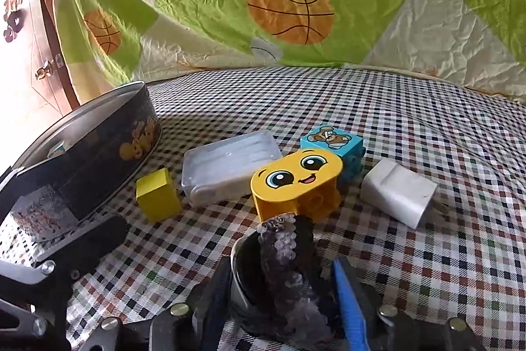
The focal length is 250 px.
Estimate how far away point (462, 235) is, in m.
0.14
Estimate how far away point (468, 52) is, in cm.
27.8
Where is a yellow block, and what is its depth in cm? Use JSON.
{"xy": [156, 193], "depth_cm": 16.1}
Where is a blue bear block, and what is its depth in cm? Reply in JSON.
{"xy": [346, 144], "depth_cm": 17.0}
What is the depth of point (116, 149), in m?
0.20
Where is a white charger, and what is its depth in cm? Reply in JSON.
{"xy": [391, 188], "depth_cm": 14.9}
